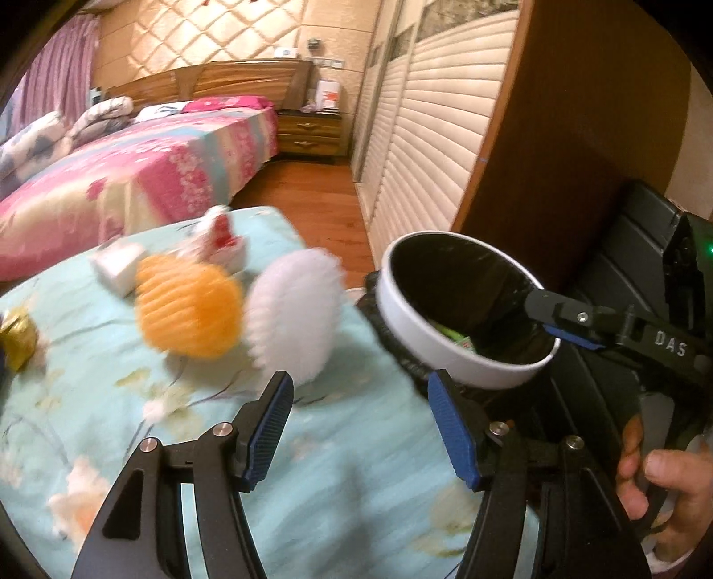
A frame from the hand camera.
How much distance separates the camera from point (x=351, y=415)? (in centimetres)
17.0
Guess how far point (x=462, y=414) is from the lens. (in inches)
3.2
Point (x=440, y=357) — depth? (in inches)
6.8
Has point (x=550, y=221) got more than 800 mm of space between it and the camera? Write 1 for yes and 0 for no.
0
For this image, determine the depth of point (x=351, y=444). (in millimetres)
155
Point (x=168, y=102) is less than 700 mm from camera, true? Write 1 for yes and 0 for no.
0
